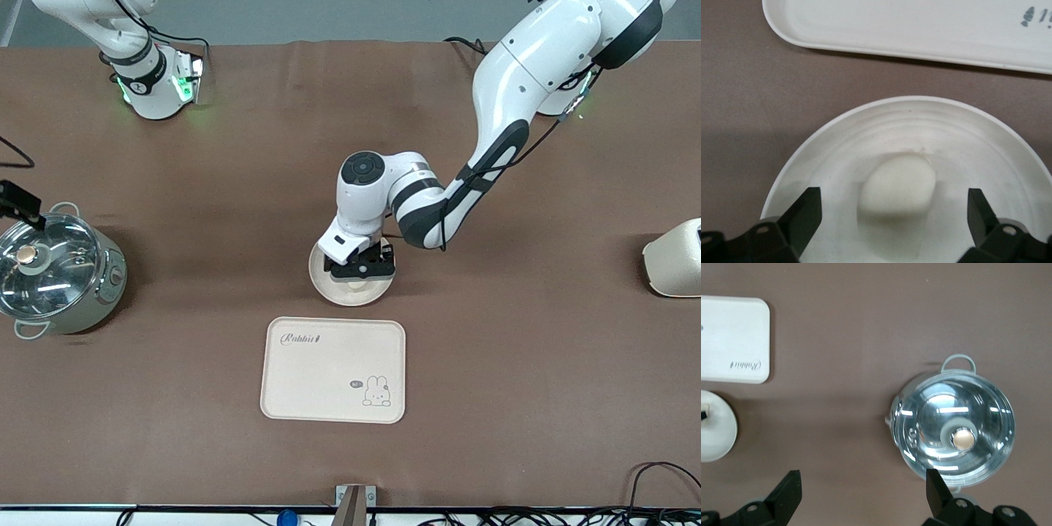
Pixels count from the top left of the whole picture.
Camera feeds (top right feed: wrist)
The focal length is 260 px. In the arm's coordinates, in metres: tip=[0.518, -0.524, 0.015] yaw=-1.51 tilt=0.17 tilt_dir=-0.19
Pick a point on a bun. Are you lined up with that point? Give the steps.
Bun: pixel (896, 185)
Spot straight below the gripper: (894, 200)
Gap right in the image ≈ 0.002 m
Gap up in the image ≈ 0.010 m
Image right, in the arm's axes = (cos(yaw), sin(yaw)) = (cos(-1.51), sin(-1.51)) = (0.061, -0.998)
Image up, in the arm's axes = (-sin(yaw), cos(yaw)) = (0.998, 0.061)
Move = gap right × image right + gap up × image up = 0.002 × (0.061, -0.998) + 0.010 × (0.998, 0.061) = (0.010, -0.001) m
New position = tip + move = (0.518, -0.524) + (0.010, -0.001) = (0.528, -0.525) m
Length of the move = √(0.010² + (-0.001)²) = 0.010 m
Lined up (within 0.02 m)? 0.010 < 0.02, so yes
